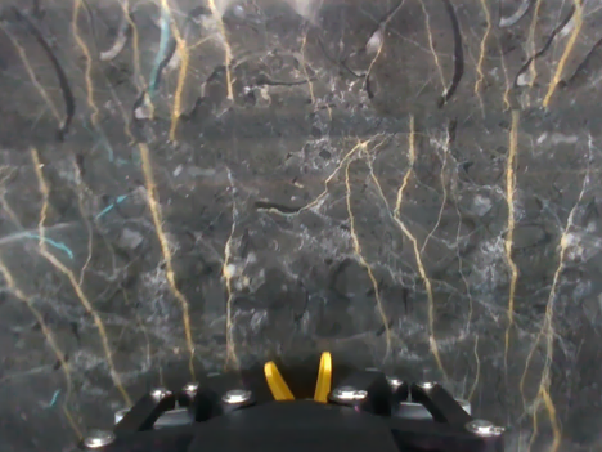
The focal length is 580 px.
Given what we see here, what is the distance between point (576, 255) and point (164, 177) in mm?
178

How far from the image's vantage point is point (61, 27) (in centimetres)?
20.4

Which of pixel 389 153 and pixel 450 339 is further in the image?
pixel 450 339

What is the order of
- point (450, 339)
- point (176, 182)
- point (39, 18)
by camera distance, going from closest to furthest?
point (39, 18)
point (176, 182)
point (450, 339)

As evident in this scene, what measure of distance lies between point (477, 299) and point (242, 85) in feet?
0.455

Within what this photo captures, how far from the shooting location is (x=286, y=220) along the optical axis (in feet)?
0.783

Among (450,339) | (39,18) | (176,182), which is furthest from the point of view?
(450,339)

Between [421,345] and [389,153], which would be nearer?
[389,153]

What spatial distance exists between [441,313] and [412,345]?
0.068 ft

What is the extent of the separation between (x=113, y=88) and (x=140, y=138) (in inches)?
0.80

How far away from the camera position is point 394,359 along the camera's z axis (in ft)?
0.886

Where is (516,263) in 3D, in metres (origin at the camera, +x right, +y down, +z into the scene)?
(0.094, 0.016, 0.253)

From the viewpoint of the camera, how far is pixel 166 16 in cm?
20.4

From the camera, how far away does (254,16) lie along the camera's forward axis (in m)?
0.206

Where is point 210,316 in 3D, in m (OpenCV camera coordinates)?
(-0.040, 0.039, 0.255)

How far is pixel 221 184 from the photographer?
23.1 cm

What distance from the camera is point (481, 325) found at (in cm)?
26.5

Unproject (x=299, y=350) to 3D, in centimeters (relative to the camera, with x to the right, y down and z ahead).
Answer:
(-0.1, 5.7, 26.5)

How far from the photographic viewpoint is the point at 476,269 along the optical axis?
253mm

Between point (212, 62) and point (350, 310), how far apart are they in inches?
4.75

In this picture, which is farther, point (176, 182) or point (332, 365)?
point (332, 365)

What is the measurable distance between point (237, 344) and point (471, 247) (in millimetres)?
111

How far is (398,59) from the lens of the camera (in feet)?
0.706
